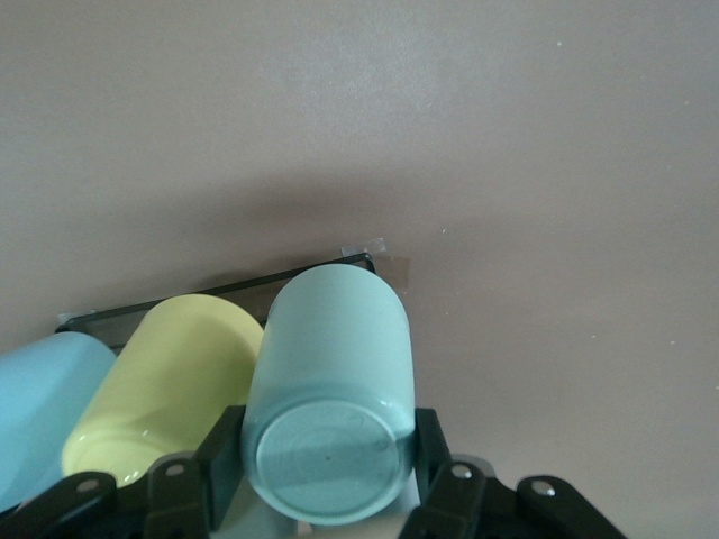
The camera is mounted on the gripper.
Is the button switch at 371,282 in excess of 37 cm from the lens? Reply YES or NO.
I can't tell, because I don't see any button switch.

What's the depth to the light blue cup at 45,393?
19.1 cm

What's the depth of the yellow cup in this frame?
16.5 cm

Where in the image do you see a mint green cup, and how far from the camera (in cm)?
328,393, 12.6 cm

